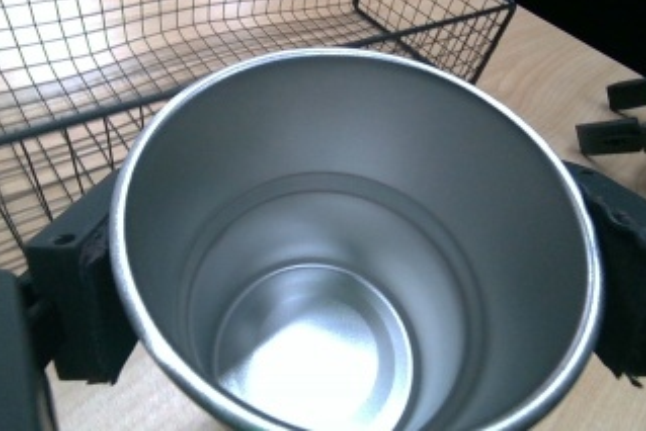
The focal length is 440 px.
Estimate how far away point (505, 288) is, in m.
0.088
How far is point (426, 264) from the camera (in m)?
0.108
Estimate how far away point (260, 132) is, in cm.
9.3
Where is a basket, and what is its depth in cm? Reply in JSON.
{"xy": [55, 37], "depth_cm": 31.2}
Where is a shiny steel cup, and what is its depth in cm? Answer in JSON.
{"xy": [353, 245], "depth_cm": 11.8}
